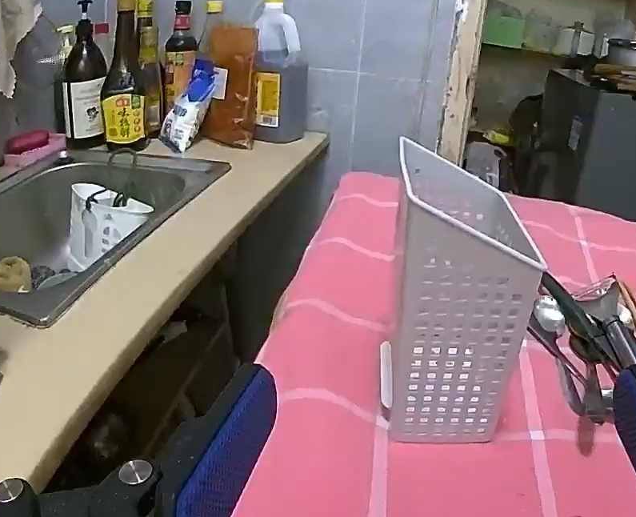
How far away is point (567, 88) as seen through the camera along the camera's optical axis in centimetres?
125.3

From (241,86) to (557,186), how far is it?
3.338 ft

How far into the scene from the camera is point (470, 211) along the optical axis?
1.062ft

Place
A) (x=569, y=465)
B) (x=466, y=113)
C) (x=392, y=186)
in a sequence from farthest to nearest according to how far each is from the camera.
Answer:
1. (x=466, y=113)
2. (x=392, y=186)
3. (x=569, y=465)

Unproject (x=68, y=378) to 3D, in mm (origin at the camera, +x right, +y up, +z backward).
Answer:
(-195, -90, -331)

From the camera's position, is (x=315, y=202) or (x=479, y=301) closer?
(x=479, y=301)

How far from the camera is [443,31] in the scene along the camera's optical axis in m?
0.763

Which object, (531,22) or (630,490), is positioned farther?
(531,22)

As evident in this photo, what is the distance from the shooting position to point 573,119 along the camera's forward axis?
3.943ft

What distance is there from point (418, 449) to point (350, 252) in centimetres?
23.2

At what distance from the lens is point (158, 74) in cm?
82.2

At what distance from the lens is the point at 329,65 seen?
844mm

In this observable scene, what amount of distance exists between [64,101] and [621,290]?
2.976 ft

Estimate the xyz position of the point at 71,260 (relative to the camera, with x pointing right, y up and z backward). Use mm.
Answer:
(-410, -7, -733)

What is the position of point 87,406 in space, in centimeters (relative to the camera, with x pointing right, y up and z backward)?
(-17.2, -10.4, -31.7)

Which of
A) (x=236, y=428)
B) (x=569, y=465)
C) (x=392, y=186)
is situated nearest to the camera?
(x=236, y=428)

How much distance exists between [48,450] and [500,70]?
213.1 cm

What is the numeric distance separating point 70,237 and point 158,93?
0.298 meters

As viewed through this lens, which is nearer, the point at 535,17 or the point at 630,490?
the point at 630,490

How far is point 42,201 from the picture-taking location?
0.731m

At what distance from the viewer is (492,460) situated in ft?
0.925

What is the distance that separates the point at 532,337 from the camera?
388 mm

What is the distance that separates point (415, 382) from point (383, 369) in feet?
0.244
